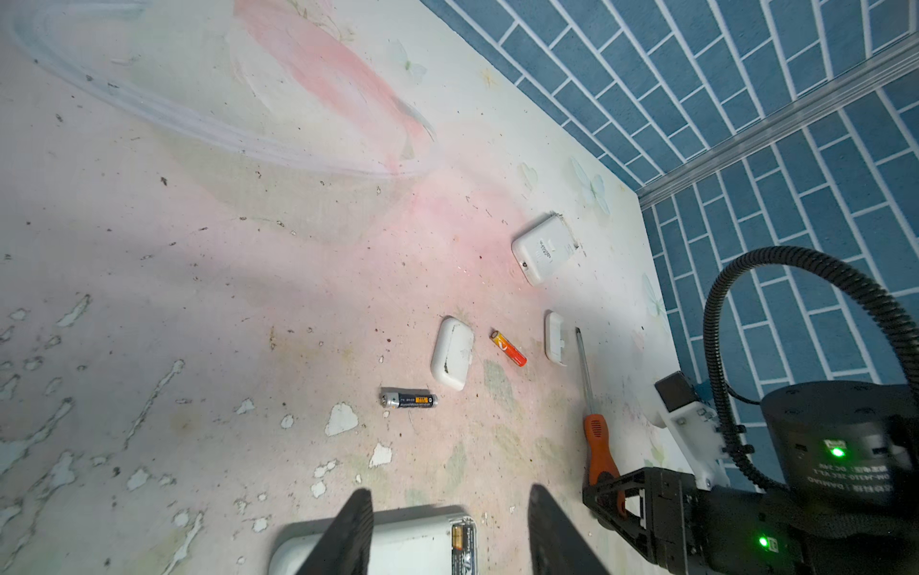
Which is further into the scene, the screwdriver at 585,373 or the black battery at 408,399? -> the screwdriver
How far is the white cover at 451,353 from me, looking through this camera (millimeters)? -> about 263 millimeters
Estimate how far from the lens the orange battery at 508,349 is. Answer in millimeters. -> about 310 millimeters
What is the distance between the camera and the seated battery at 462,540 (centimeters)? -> about 22.1 centimeters
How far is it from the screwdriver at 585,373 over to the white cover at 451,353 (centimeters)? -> about 21.5 centimeters
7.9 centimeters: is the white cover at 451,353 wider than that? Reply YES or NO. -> NO
